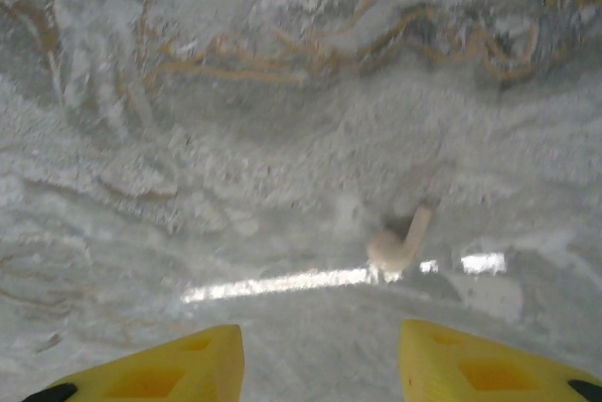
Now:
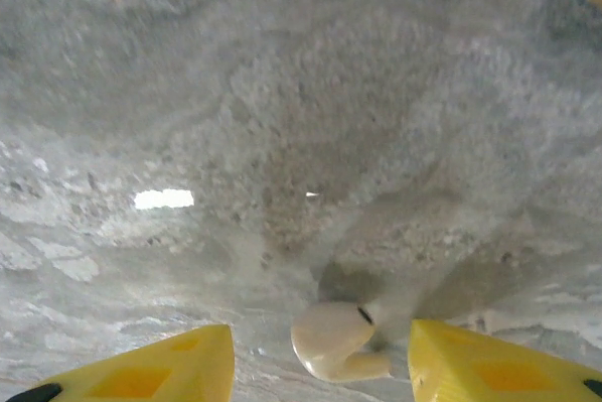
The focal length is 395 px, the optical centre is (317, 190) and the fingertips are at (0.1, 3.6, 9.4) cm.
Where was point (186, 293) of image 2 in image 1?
[307, 240]
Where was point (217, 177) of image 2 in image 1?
[334, 162]
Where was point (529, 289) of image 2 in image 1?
[500, 220]
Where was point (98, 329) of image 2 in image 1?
[247, 273]
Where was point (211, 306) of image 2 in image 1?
[321, 248]
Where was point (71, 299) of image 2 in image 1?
[237, 251]
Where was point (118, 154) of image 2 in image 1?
[285, 153]
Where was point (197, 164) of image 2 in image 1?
[324, 155]
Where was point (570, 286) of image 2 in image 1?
[522, 216]
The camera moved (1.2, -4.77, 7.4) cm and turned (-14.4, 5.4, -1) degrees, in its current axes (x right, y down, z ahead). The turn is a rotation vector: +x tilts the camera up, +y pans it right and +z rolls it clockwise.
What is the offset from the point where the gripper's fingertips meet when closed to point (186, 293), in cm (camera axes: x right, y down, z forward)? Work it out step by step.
Match in image 1: (307, 240)
Lens distortion: small
With the camera's turn undone = (307, 240) rotated by (14.4, -5.4, 1) degrees = (269, 140)
Shift in y = 140 − 293 = -153 px
Pixels from centre = 140 − 190 = -50 px
Depth = (focal length × move down − pixels from centre × move ahead) ÷ shift = (395 × (-4.77) − (-50) × 7.4) ÷ (-153) = (-1884.15 − (-370)) ÷ (-153) = -1514.15 ÷ (-153) = 9.9 cm
Right of the camera = (x − centre x) × depth ÷ focal length = (186 − 317) × 9.9 ÷ 395 = -3.3 cm
Down from the camera = (y − centre y) × depth ÷ focal length = (293 − 190) × 9.9 ÷ 395 = 2.6 cm
From the fingertips = (right, down, depth) − fingertips = (-3.3, 2.6, 9.9) − (0.1, 3.6, 9.4) = (-3.4, -1.0, 0.5) cm
Would closing now pinch that exact spot? maybe
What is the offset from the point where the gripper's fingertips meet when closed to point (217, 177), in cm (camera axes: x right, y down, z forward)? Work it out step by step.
Match in image 1: (334, 162)
Lens distortion: small
With the camera's turn undone = (334, 162) rotated by (14.4, -5.4, 1) degrees = (298, 58)
Shift in y = 58 − 177 = -119 px
Pixels from centre = 58 − 190 = -132 px
Depth = (focal length × move down − pixels from centre × move ahead) ÷ shift = (395 × (-4.77) − (-132) × 7.4) ÷ (-119) = (-1884.15 − (-976.8)) ÷ (-119) = -907.35 ÷ (-119) = 7.6 cm
Right of the camera = (x − centre x) × depth ÷ focal length = (217 − 317) × 7.6 ÷ 395 = -1.9 cm
Down from the camera = (y − centre y) × depth ÷ focal length = (177 − 190) × 7.6 ÷ 395 = -0.3 cm
From the fingertips = (right, down, depth) − fingertips = (-1.9, -0.3, 7.6) − (0.1, 3.6, 9.4) = (-2.0, -3.9, -1.8) cm
Would closing now pinch that exact spot? no
